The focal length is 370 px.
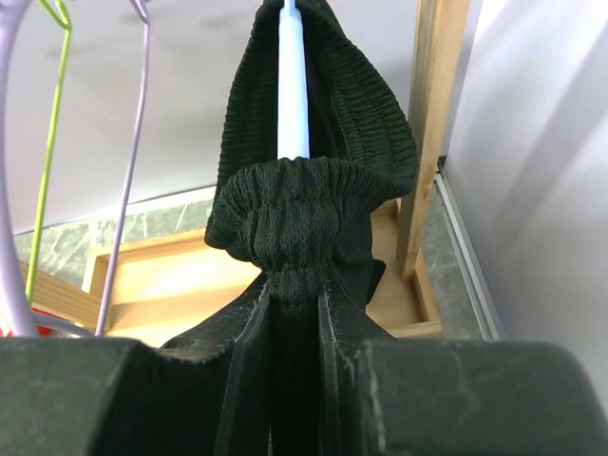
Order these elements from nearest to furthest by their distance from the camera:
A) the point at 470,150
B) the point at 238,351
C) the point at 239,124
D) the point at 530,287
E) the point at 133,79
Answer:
the point at 238,351, the point at 239,124, the point at 530,287, the point at 133,79, the point at 470,150

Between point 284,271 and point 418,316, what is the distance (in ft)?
1.597

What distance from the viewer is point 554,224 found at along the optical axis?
389mm

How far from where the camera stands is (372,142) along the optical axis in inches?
7.39

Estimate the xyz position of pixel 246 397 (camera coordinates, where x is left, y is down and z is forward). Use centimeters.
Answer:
(1.2, 3.2, 6.9)

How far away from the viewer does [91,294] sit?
2.070 feet

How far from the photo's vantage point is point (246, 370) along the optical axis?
0.225 feet

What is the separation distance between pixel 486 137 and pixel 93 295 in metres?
0.674

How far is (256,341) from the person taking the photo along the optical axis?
0.261 feet

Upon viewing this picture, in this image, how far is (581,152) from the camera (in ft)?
1.060

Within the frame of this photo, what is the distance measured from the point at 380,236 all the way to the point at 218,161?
0.332 m

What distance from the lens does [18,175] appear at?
0.655 metres

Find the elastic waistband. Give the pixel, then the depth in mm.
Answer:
[296, 204], 121 mm

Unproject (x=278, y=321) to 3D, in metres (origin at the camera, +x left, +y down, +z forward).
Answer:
(0.010, 0.028, 0.109)

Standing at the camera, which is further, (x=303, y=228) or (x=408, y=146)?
(x=408, y=146)

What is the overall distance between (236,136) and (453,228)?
20.85 inches

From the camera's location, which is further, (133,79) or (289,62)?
(133,79)

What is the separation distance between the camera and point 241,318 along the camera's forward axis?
0.089 meters
